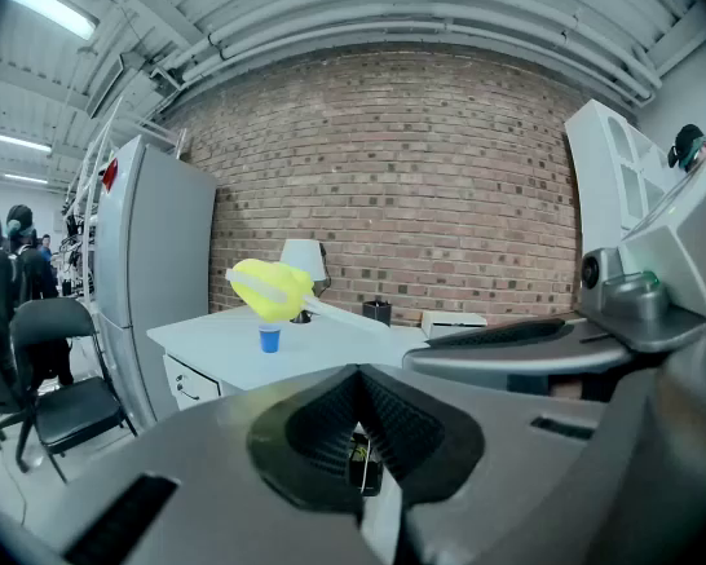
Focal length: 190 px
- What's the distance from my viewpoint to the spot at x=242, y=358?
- about 19.1 inches
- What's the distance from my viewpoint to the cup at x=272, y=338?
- about 21.0 inches
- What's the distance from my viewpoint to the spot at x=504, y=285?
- about 31.5 inches
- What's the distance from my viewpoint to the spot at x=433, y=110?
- about 29.9 inches
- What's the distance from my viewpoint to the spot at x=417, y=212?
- about 33.3 inches
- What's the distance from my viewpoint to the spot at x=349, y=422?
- about 3.9 inches
